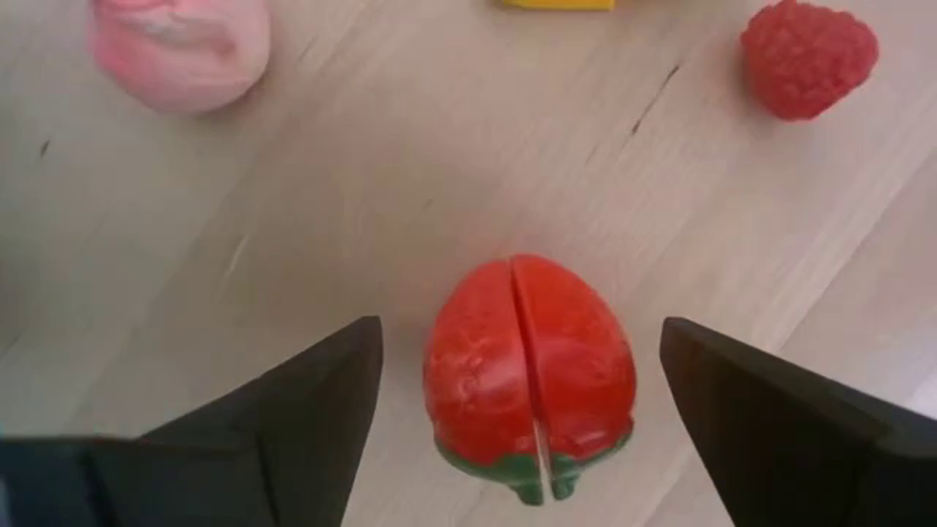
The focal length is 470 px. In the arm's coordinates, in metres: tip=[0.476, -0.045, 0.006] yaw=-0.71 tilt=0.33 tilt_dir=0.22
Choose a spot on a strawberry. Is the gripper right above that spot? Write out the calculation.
Strawberry: at (529, 375)
Spot straight below the gripper: (512, 339)
Offset right in the image ~ -0.004 m
Offset up in the image ~ 0.000 m
Image right, in the arm's axes = (cos(yaw), sin(yaw)) = (cos(-0.71), sin(-0.71)) = (0.758, -0.652)
Image up, in the arm's axes = (-sin(yaw), cos(yaw)) = (0.652, 0.758)
Move = offset right * image right + offset up * image up = -0.004 * (0.758, -0.652) + 0.000 * (0.652, 0.758) = (-0.003, 0.003) m
Goal = tip + move = (0.476, -0.045) + (-0.003, 0.003) = (0.473, -0.042) m
Distance to move = sqrt((-0.003)**2 + 0.003**2) = 0.004 m
Lined up (within 0.02 m)? 0.004 < 0.02, so yes
